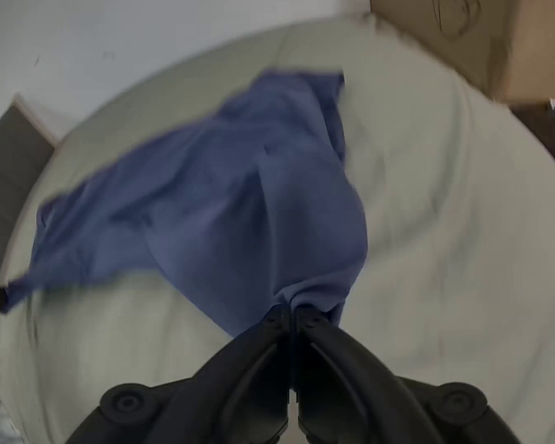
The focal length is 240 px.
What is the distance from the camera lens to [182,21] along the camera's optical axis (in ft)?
1.831

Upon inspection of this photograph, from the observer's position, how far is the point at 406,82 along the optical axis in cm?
25.7

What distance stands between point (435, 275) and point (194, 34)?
0.923 metres

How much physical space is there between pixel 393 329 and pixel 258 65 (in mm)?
462

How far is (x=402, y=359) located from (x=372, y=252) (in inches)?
3.31

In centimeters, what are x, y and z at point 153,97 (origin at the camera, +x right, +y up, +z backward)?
(-30.8, 29.8, -47.2)

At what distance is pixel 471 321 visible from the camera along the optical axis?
122 mm

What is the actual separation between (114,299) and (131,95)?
64.3cm

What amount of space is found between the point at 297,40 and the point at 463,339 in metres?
0.572

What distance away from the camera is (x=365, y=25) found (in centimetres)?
39.7

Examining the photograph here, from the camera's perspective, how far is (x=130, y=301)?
21.0 centimetres

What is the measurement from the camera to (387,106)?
0.241 meters

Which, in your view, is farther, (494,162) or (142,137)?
(142,137)

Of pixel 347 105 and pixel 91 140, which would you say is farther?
pixel 91 140

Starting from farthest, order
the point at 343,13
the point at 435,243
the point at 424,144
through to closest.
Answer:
the point at 343,13 → the point at 424,144 → the point at 435,243

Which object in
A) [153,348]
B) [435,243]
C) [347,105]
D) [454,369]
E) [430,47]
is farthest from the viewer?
[430,47]

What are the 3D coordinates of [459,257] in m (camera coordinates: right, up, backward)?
(0.141, -0.030, -0.146)

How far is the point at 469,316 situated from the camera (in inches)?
4.91

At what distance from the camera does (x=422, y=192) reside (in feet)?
0.590

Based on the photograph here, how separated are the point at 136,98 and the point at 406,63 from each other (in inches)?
25.93

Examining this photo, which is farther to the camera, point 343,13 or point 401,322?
point 343,13

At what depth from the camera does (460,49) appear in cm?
25.1

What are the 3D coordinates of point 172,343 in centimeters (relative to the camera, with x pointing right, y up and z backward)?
(-9.3, -10.8, -17.7)
